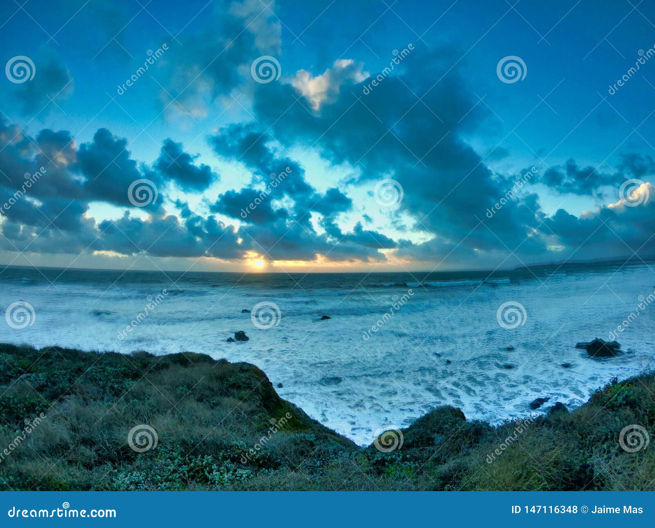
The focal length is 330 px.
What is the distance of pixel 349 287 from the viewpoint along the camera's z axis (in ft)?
211

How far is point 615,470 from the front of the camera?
13.3 feet

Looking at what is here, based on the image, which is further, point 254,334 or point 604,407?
point 254,334

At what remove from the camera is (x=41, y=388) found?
8.62 meters

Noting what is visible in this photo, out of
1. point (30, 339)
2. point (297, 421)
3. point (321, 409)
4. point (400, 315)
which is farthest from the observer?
point (400, 315)

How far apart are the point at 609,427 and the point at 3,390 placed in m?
13.0

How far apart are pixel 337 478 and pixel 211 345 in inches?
783

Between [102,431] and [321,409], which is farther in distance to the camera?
[321,409]

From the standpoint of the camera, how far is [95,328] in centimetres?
2806

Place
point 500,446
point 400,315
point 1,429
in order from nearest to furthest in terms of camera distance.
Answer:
1. point 500,446
2. point 1,429
3. point 400,315

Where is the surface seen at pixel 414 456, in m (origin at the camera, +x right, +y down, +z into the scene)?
(1.70, 3.76, 6.36)

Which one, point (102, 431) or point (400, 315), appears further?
point (400, 315)

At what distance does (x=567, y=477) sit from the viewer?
427cm

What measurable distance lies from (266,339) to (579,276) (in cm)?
7832

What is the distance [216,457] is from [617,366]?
18720 millimetres

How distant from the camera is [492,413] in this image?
38.8 feet

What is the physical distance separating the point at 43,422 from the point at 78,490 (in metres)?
2.77

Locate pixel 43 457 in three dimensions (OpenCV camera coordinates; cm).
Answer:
(-444, 303, 507)

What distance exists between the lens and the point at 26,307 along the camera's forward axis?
38.8 m

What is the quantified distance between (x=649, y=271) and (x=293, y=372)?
82728 millimetres

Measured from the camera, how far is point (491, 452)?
4.94 m

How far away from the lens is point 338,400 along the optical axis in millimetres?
13930

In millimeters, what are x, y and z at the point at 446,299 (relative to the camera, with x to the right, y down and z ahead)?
(16654, 4959, 45531)
